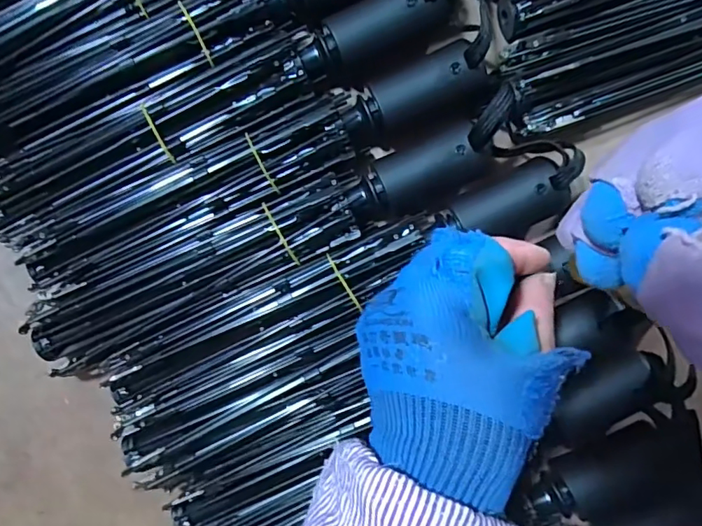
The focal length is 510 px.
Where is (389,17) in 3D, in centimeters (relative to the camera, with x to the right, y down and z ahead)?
(2.0, -12.7, 26.7)

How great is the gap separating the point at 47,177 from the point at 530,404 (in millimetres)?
264

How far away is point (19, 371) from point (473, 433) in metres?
0.266

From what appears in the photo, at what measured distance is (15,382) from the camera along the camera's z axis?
0.295 metres

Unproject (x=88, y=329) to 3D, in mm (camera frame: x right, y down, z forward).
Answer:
(-150, 38, 279)

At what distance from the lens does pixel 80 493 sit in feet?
0.984

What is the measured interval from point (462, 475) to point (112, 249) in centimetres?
21.0

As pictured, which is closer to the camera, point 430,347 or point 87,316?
point 430,347

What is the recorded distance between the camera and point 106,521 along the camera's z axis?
30.3cm

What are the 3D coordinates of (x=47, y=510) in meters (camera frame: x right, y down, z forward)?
(-0.187, 0.152, 0.300)

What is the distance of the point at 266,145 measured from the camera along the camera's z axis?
0.875 ft

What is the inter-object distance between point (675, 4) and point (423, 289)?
0.715 ft

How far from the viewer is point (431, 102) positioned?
0.901ft

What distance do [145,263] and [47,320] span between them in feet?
0.203

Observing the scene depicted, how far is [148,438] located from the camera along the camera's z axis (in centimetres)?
27.1

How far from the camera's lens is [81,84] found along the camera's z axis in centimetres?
27.0

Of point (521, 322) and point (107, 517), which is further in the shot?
point (107, 517)

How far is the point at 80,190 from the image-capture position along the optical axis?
0.886 ft

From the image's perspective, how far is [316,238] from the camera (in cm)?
27.8

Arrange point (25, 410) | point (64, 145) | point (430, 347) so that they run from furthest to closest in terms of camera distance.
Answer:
point (25, 410)
point (64, 145)
point (430, 347)

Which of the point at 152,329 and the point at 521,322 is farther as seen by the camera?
the point at 152,329

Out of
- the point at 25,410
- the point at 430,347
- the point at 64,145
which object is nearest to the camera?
the point at 430,347

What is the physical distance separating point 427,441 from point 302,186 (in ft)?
0.487
